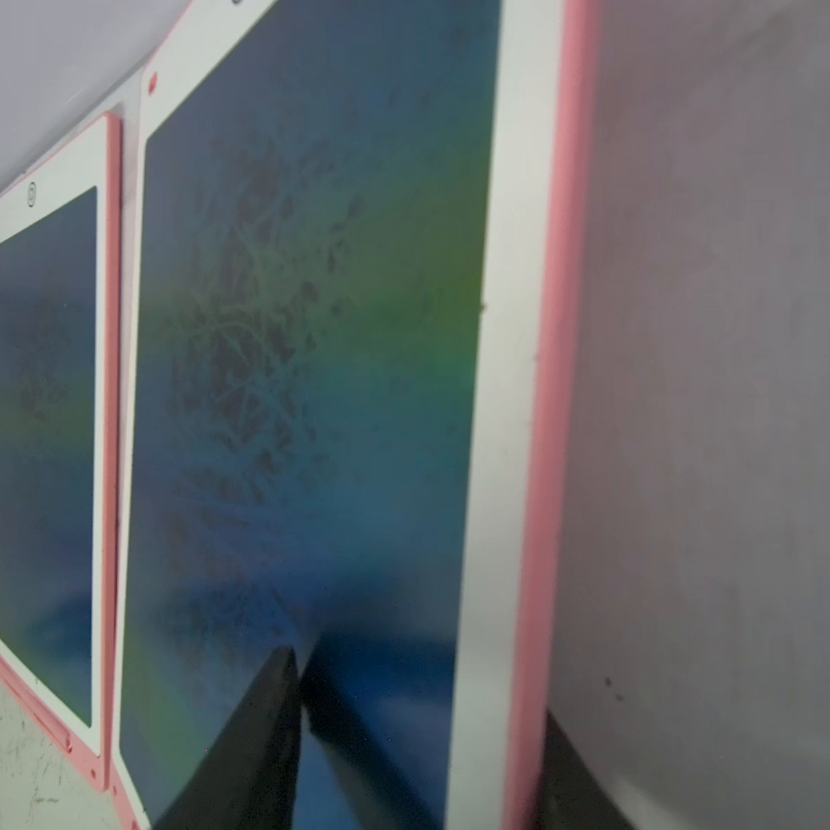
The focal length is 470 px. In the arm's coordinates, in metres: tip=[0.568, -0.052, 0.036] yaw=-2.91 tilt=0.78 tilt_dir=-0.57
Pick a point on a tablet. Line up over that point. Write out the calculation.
Tablet: pixel (54, 223)
Where the gripper would land: (387, 672)
Gap right in the picture ≈ -0.208 m
Gap up in the picture ≈ 0.143 m
Picture right, in the arm's axes = (cos(yaw), sin(yaw)) = (cos(-2.91), sin(-2.91)) = (-0.973, -0.230)
Picture up, in the arm's axes = (-sin(yaw), cos(yaw)) = (0.230, -0.973)
Move = gap right × picture right + gap up × picture up = -0.208 × (-0.973, -0.230) + 0.143 × (0.230, -0.973) = (0.235, -0.091) m
Target = tip + move = (0.568, -0.052) + (0.235, -0.091) = (0.803, -0.143) m
Length of the move = √(0.235² + (-0.091)²) = 0.252 m
Lined up before the move (within 0.02 m)? 0.252 ≥ 0.02, so no
